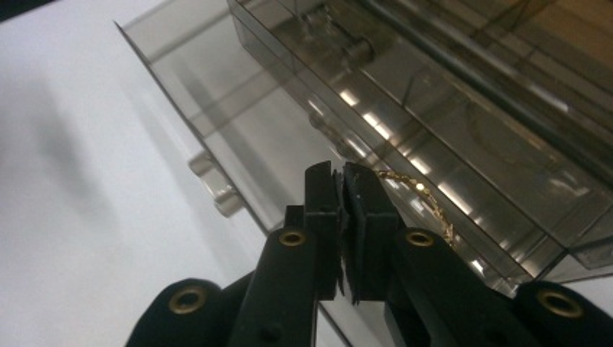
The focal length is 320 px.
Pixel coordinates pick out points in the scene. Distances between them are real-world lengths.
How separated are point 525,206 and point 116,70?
10.94 inches

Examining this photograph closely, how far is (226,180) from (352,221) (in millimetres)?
67

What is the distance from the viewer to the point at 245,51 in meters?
0.24

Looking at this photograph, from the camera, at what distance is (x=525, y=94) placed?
0.09 meters

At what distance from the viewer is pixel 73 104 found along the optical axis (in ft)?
0.76

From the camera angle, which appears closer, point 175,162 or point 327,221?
point 327,221

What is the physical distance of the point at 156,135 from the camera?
214mm

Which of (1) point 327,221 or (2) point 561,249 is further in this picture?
(2) point 561,249

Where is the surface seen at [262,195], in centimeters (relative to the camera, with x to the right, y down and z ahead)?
(-2.6, 1.4, 19.0)

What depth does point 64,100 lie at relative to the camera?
0.23m

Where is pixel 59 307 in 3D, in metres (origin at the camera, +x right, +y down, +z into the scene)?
(-0.133, 0.072, 0.168)

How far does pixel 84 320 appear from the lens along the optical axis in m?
0.17

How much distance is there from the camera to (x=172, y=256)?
0.18m

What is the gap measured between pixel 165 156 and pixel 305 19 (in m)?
0.13

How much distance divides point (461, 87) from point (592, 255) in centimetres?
6.1

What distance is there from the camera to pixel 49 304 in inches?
6.67

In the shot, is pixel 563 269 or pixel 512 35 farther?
pixel 512 35

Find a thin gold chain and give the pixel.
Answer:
(435, 208)
